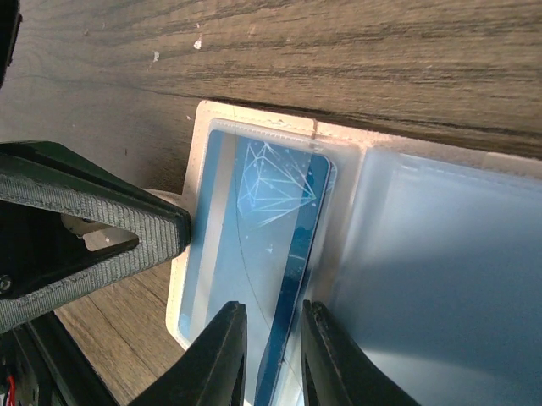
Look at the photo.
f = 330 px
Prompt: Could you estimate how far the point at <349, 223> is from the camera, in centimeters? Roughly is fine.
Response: Roughly 9 centimeters

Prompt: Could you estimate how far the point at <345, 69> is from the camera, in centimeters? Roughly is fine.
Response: Roughly 9 centimeters

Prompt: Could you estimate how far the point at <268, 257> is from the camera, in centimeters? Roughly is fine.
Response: Roughly 11 centimeters

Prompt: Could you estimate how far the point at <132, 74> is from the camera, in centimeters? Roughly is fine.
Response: Roughly 17 centimeters

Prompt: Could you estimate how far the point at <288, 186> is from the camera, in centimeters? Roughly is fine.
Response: Roughly 10 centimeters

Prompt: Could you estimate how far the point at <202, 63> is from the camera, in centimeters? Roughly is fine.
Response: Roughly 14 centimeters

